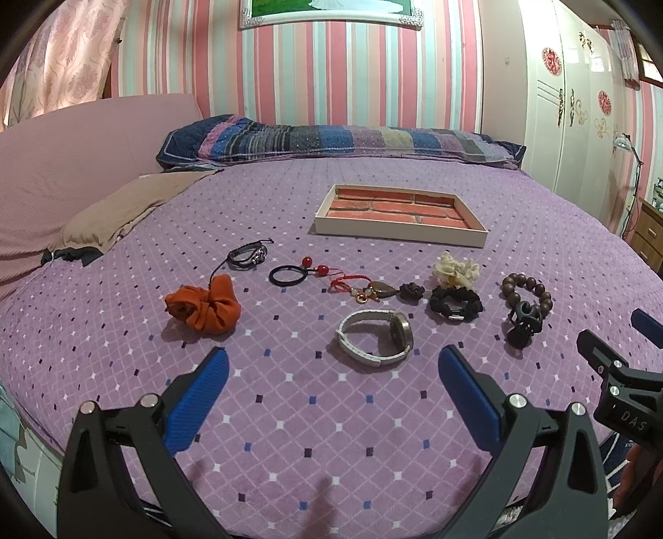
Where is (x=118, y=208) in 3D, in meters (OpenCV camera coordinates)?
(-0.709, -0.210, 0.607)

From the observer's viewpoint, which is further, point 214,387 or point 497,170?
point 497,170

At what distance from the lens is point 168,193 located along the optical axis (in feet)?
2.539

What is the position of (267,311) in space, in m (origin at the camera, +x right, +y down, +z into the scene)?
(-0.079, 0.048, 0.303)

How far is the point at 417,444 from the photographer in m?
0.178

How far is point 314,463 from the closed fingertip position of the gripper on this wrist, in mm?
132

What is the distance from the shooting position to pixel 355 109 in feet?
5.292

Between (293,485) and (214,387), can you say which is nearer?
(214,387)

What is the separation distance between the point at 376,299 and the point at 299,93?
1840mm

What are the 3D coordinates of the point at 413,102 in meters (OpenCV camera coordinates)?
(0.624, -1.287, 1.558)

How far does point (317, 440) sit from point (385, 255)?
11.82 inches

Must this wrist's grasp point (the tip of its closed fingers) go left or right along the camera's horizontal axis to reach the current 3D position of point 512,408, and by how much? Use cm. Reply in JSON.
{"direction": "right", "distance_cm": 5.7}

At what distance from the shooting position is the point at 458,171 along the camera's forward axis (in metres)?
1.003

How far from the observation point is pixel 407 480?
0.500 ft

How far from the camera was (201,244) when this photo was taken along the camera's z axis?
0.457 meters

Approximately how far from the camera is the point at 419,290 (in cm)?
31.1

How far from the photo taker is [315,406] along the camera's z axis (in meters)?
0.211

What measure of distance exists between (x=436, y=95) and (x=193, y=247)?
6.594 feet

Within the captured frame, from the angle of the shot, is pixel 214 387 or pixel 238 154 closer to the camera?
pixel 214 387

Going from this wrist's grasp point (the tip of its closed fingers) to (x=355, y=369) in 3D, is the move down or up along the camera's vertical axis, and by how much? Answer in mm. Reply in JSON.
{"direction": "down", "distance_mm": 63}

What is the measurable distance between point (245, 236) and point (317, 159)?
0.829m

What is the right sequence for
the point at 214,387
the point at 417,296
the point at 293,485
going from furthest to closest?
1. the point at 417,296
2. the point at 293,485
3. the point at 214,387

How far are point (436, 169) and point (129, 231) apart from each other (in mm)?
1186

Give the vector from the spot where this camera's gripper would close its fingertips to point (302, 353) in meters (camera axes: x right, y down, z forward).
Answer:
(-0.030, 0.050, 0.125)

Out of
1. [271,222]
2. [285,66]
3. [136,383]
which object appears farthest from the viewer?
[285,66]

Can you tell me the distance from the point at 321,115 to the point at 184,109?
3.364 feet

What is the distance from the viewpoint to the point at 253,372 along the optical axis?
0.236 m
